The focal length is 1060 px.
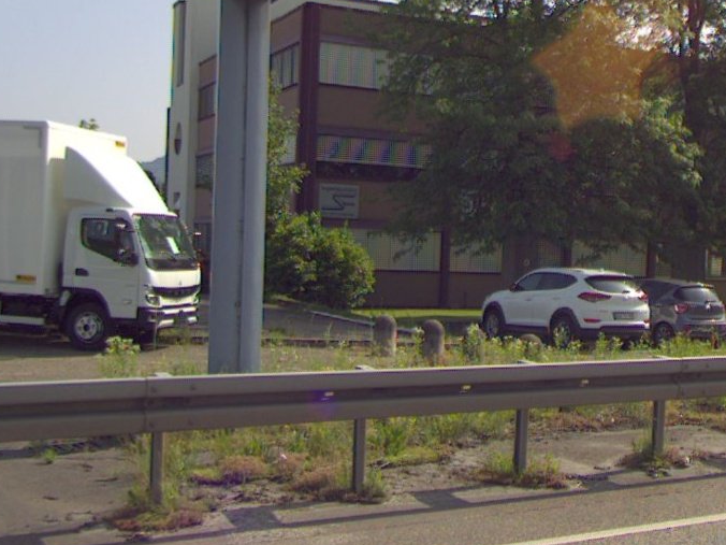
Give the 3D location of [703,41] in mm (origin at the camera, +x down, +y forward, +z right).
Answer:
(-6621, 30864, 10211)

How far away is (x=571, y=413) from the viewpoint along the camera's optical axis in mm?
9944

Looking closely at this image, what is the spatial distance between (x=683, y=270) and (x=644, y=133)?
19.1 feet

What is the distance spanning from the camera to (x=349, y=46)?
36.3 m

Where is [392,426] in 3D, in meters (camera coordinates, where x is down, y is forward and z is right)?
(1.15, 8.30, 0.24)

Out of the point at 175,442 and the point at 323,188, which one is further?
the point at 323,188

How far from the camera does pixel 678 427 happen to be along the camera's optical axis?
949 centimetres

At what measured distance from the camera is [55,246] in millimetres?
17338

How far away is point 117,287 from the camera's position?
54.9ft

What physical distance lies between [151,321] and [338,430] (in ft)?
36.5

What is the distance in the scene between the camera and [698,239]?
1258 inches

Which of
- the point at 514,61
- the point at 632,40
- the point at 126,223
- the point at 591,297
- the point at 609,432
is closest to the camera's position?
the point at 609,432

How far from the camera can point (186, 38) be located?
50.0 meters

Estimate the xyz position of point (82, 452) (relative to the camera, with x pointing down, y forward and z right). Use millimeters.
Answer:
(1306, 8195, -2110)

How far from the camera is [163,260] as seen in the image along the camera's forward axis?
56.2 ft

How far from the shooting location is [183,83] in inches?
1975

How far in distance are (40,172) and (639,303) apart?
11.9 meters

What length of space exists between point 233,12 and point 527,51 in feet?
57.2

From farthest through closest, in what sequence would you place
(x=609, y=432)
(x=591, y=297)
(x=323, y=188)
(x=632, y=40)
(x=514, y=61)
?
(x=323, y=188) > (x=632, y=40) > (x=514, y=61) > (x=591, y=297) > (x=609, y=432)

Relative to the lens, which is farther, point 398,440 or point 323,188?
point 323,188

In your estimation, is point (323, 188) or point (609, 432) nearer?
point (609, 432)

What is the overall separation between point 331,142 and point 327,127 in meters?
8.55

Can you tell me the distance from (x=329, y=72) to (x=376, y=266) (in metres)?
6.60
